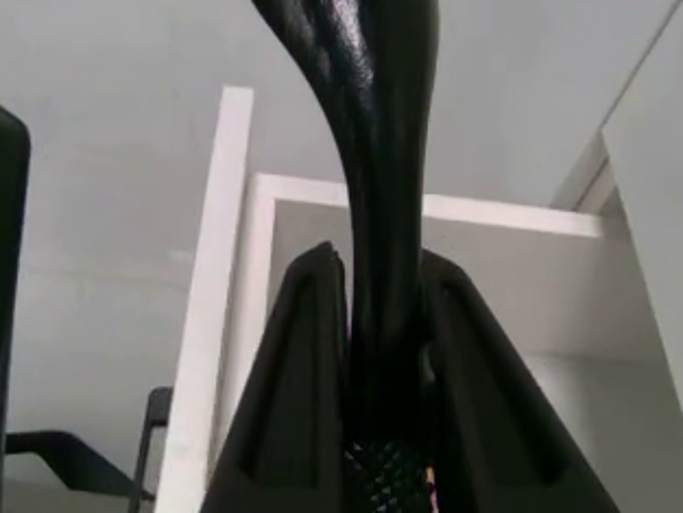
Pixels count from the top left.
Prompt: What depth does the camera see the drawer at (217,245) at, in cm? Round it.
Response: Roughly 33 cm from the viewpoint.

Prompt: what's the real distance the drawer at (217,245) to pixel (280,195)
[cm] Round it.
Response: Looks like 9 cm.

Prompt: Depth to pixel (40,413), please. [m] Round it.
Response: The camera is 0.86 m from pixel (40,413).

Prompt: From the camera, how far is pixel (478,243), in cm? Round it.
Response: Pixel (478,243) sits about 44 cm away.

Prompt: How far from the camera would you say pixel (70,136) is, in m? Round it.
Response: Approximately 1.15 m.

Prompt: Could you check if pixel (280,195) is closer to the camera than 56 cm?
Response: Yes.

